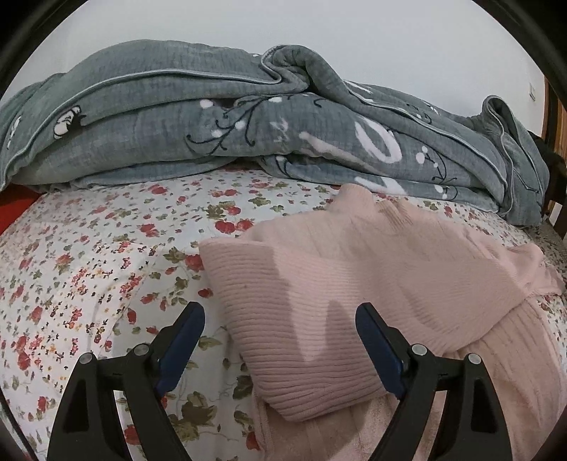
rumpled grey-green quilt position in the image: (x=213, y=117)
pink ribbed knit garment pixel: (x=354, y=291)
